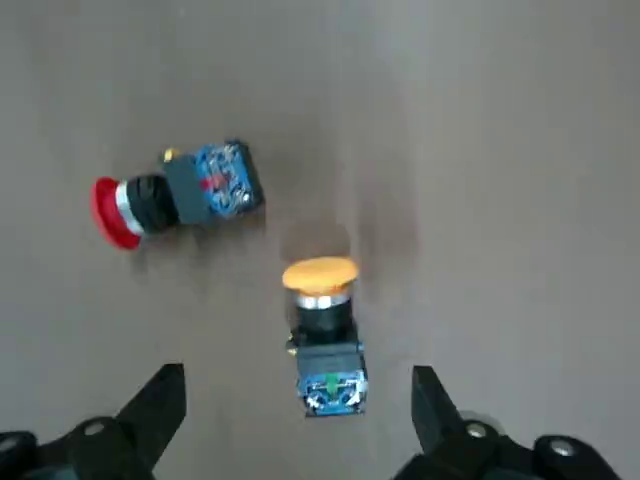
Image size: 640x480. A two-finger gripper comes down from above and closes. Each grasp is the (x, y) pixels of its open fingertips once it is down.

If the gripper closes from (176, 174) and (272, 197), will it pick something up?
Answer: No

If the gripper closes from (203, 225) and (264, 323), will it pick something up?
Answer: No

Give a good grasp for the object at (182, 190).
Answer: [[169, 133], [207, 244]]

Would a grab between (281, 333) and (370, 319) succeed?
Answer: Yes

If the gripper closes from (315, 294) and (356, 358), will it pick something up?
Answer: No

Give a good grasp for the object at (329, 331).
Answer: [[272, 333], [381, 324]]

